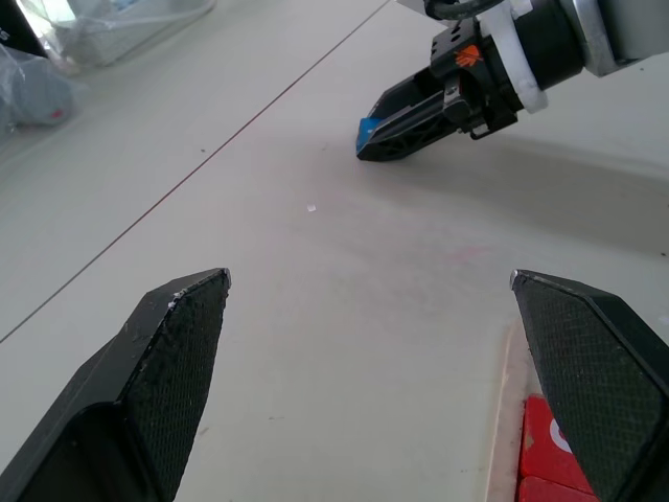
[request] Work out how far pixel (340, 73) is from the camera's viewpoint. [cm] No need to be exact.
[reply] Looks like 35 centimeters.
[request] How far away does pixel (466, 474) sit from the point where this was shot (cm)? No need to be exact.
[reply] About 15 centimeters.
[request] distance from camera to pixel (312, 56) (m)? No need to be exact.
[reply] Its depth is about 0.38 meters.
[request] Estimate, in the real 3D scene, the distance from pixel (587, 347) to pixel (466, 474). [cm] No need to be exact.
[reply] About 10 centimeters, straight-line.
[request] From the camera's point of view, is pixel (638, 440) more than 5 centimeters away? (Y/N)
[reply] Y.
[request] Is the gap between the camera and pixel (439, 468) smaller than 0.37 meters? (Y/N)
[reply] Y.
